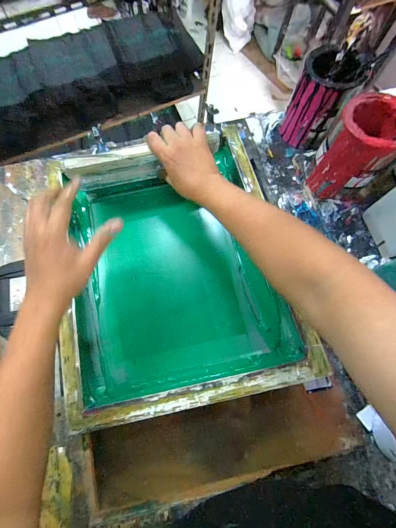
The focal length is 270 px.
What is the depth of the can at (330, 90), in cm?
52.3
